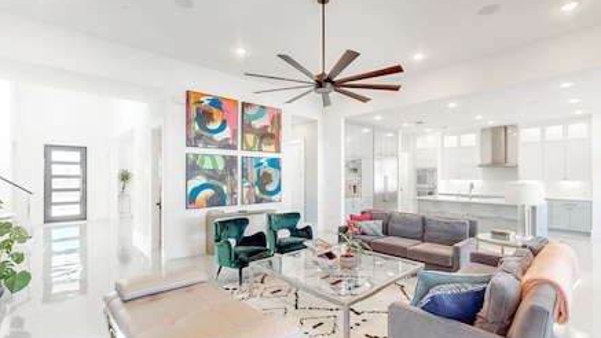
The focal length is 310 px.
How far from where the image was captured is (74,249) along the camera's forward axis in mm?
5734

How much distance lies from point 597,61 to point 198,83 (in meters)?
5.69

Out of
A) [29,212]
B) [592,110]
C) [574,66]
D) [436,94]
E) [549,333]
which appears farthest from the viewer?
[29,212]

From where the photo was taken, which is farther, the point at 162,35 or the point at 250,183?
the point at 250,183

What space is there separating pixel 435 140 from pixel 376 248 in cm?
613

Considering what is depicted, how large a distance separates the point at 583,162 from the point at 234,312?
8.35 m

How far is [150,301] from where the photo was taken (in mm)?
2286

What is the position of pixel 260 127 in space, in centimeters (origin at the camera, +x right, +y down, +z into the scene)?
(-79, -84, 621)

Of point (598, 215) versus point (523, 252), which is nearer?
point (523, 252)

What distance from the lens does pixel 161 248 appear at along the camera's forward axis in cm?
514

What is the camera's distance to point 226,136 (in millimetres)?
5700

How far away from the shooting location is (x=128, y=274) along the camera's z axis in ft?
14.2

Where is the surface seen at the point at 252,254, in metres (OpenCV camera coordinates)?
(-0.59, 1.08, 3.83)

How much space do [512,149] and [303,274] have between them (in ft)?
24.5

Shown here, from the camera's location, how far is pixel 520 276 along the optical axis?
6.64ft

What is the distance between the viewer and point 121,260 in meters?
5.04

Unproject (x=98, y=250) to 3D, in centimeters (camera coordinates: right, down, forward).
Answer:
(-366, 149, 565)

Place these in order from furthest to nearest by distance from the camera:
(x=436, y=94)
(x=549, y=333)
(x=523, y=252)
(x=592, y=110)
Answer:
(x=592, y=110)
(x=436, y=94)
(x=523, y=252)
(x=549, y=333)

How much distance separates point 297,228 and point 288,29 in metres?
2.87

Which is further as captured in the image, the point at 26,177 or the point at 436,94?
the point at 26,177

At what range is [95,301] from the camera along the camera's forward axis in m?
3.40

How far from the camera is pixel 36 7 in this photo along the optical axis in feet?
12.1

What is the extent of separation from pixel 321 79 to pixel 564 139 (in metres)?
7.11
